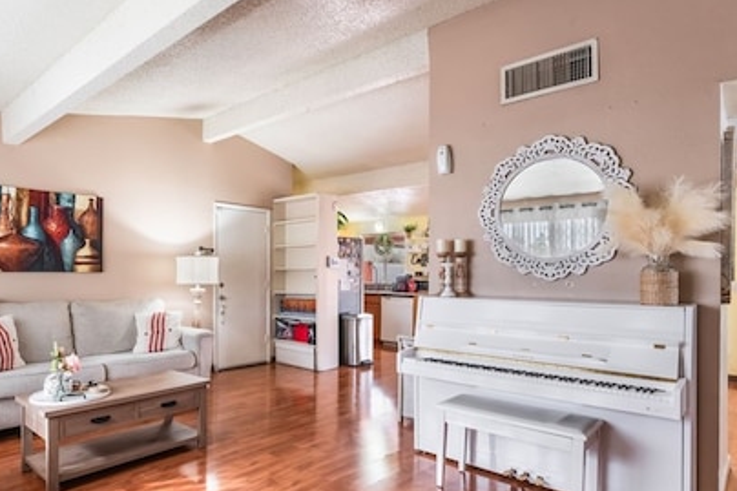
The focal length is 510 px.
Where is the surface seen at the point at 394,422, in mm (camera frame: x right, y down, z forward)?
(178, 1371, 3914)

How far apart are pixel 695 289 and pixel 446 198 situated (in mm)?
1397

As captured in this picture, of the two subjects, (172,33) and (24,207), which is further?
(24,207)

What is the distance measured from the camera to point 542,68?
3123mm

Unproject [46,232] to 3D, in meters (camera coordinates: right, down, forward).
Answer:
(-3.01, -0.12, 4.32)

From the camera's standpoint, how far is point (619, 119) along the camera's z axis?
115 inches

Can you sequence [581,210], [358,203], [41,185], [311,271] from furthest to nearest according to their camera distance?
[358,203] → [311,271] → [41,185] → [581,210]

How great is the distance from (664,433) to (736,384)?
380 centimetres

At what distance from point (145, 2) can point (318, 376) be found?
4073 mm

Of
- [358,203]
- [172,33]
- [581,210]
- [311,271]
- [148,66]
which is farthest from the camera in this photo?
[358,203]

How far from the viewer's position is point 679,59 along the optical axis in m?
2.77

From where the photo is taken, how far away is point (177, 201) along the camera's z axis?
5.43 metres

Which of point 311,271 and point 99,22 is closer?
point 99,22

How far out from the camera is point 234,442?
330 cm

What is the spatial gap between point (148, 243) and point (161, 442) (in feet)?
8.99

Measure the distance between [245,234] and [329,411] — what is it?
277cm

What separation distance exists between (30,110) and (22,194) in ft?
3.28

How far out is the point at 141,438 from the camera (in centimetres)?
303

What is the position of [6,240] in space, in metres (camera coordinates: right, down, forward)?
(-3.22, -0.05, 4.06)

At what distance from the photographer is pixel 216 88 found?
14.4ft

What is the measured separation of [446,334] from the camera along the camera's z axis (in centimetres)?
314

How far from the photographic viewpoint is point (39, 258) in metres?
4.27

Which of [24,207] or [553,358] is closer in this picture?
[553,358]
